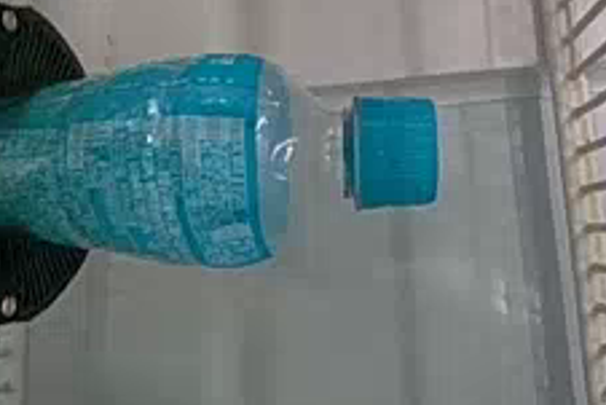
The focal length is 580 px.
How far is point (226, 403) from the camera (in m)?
0.298
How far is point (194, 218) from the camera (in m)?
0.120
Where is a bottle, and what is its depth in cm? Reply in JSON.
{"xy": [172, 162], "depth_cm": 11.8}
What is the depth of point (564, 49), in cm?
26.2
